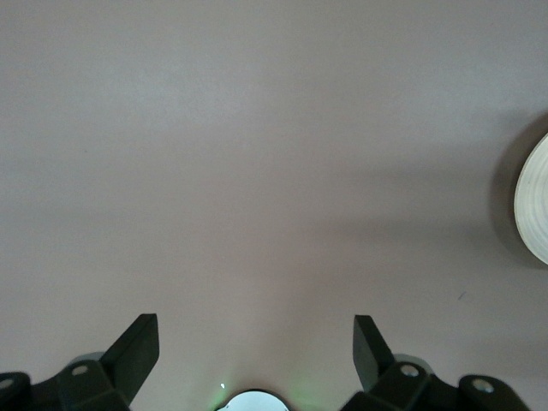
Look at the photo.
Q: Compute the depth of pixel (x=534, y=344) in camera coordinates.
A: 25.5 in
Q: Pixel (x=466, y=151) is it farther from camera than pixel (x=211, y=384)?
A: no
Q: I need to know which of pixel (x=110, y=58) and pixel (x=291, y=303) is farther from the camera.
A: pixel (x=291, y=303)
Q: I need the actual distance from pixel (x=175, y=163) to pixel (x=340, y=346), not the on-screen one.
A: 18.8 in
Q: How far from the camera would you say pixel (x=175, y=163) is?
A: 23.4 in
